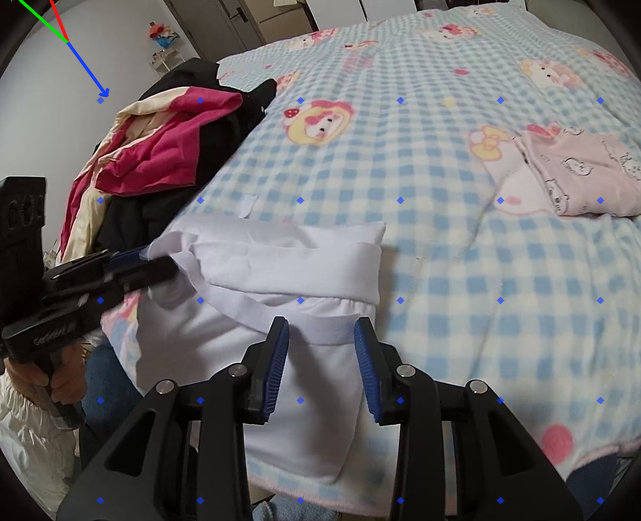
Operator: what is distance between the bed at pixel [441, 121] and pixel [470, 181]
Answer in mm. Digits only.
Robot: 125
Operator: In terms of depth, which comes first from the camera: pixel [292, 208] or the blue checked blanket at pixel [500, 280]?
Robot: blue checked blanket at pixel [500, 280]
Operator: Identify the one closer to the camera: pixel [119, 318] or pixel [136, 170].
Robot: pixel [119, 318]
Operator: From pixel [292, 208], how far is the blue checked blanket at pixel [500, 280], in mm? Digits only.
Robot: 196
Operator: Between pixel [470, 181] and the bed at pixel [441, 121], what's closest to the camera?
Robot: pixel [470, 181]
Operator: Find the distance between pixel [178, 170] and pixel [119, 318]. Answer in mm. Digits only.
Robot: 226
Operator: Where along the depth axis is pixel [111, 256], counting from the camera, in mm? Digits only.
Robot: 141
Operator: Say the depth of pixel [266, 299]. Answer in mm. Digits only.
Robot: 138
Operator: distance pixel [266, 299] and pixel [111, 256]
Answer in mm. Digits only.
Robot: 134
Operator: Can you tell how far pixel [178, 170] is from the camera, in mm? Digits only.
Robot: 306
